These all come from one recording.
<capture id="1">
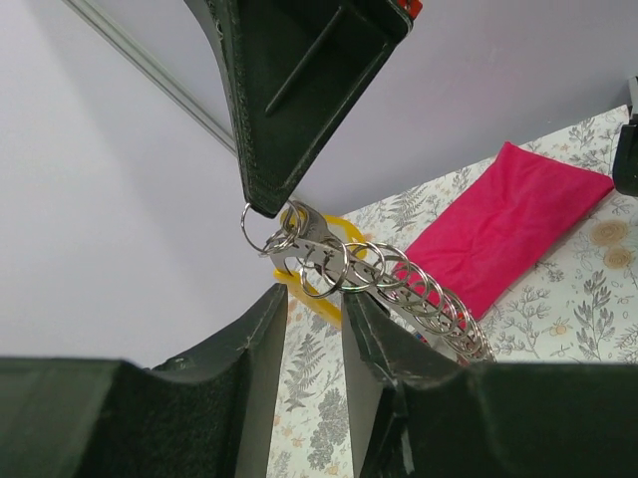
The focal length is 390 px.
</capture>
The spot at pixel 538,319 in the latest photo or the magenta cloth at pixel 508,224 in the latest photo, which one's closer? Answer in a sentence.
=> For the magenta cloth at pixel 508,224 in the latest photo versus the spot at pixel 538,319 in the latest photo, closer to the camera is the spot at pixel 538,319 in the latest photo.
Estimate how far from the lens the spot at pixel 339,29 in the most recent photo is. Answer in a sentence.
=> The estimated depth of the spot at pixel 339,29 in the most recent photo from the camera is 5.6 in.
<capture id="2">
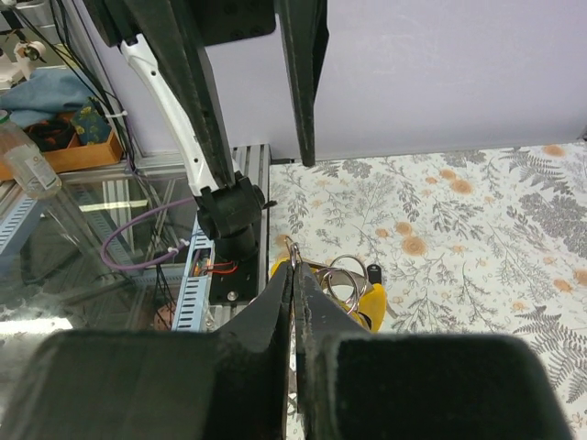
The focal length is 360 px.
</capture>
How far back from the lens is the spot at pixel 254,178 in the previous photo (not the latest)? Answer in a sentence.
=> From where the picture was taken, the spot at pixel 254,178 in the previous photo (not the latest) is about 5.3 in away.
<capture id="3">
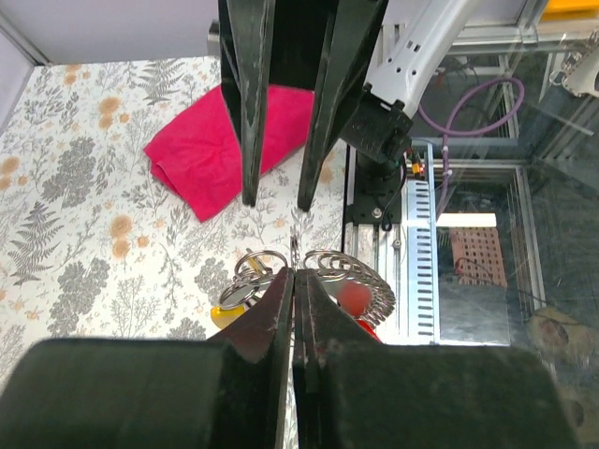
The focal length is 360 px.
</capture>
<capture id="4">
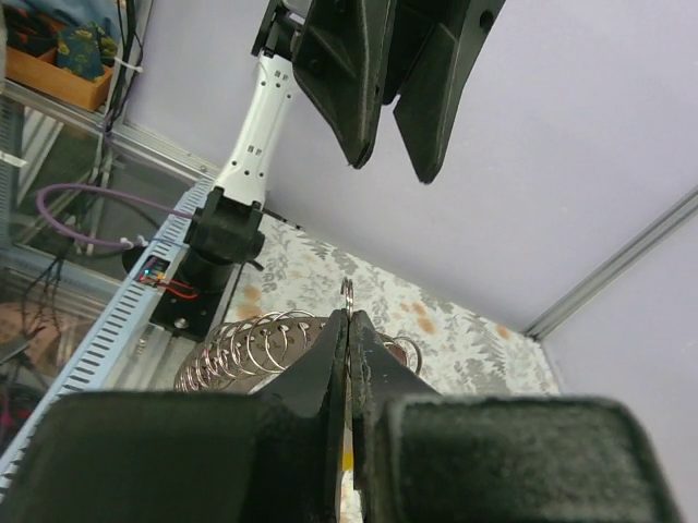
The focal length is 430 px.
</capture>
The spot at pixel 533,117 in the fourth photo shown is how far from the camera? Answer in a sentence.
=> The camera sees the spot at pixel 533,117 in the fourth photo shown at a depth of 29.4 in.
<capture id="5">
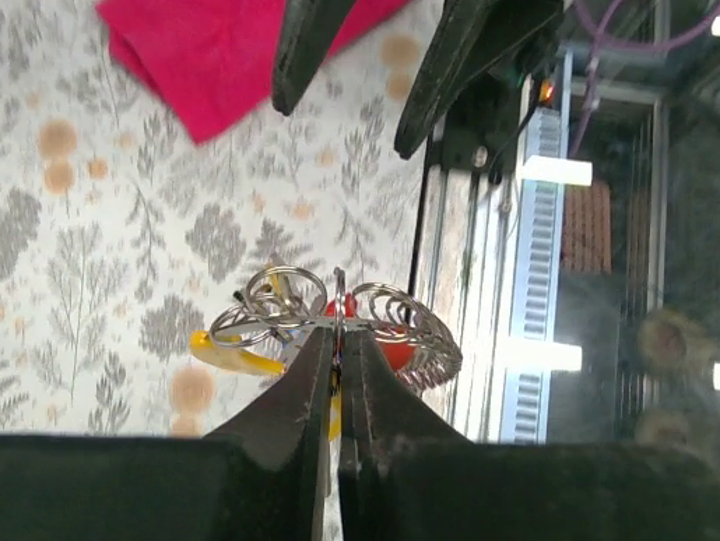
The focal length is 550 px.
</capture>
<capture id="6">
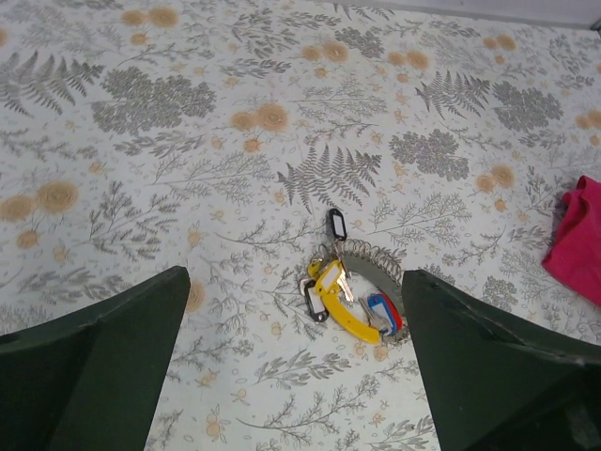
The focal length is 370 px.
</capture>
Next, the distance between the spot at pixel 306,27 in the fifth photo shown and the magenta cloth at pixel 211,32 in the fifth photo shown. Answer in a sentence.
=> The distance from the spot at pixel 306,27 in the fifth photo shown to the magenta cloth at pixel 211,32 in the fifth photo shown is 18.2 in.
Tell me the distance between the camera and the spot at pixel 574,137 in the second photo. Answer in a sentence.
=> In camera coordinates, the spot at pixel 574,137 in the second photo has a depth of 31.7 in.
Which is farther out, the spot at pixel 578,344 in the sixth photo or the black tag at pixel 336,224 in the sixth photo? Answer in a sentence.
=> Given the spot at pixel 578,344 in the sixth photo and the black tag at pixel 336,224 in the sixth photo, the farther one from the lens is the black tag at pixel 336,224 in the sixth photo.
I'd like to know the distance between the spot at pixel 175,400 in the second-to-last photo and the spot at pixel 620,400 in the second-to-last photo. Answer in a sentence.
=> The actual distance between the spot at pixel 175,400 in the second-to-last photo and the spot at pixel 620,400 in the second-to-last photo is close to 15.5 in.
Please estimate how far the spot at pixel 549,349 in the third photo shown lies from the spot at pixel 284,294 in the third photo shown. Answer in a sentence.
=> In the real scene, the spot at pixel 549,349 in the third photo shown and the spot at pixel 284,294 in the third photo shown are separated by 18.7 in, point to point.
